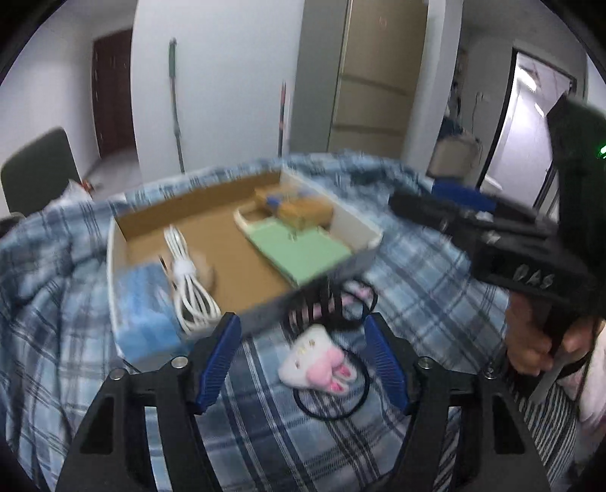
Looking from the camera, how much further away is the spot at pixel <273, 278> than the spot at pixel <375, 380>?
69 mm
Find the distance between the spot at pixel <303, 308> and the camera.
169 mm
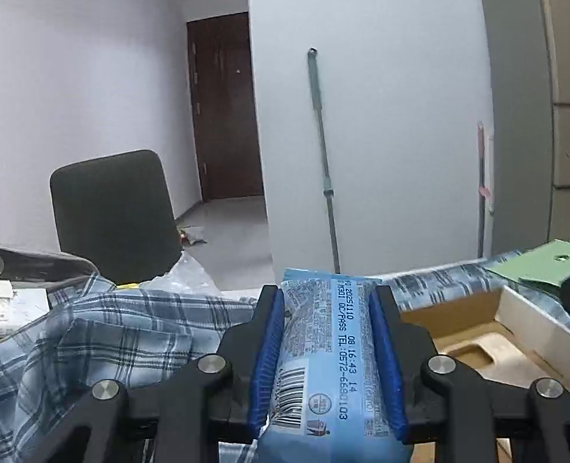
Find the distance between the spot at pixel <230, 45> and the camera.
3664 mm
